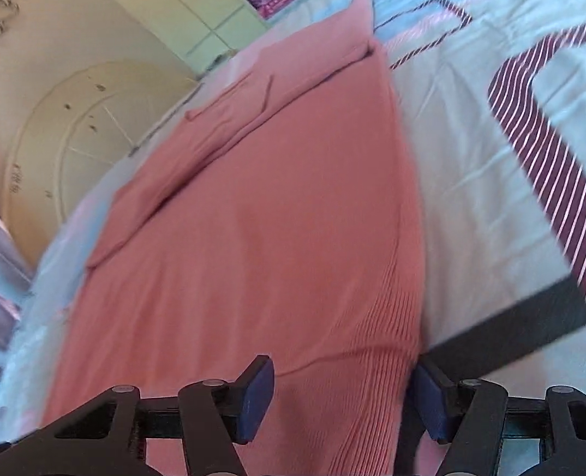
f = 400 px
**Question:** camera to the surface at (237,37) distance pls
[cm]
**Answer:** Looks like 244.0cm.

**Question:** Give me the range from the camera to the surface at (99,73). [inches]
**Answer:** Depth: 69.0in.

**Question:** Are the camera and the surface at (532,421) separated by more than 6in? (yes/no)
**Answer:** No.

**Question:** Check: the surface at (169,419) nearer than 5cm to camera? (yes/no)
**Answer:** No.

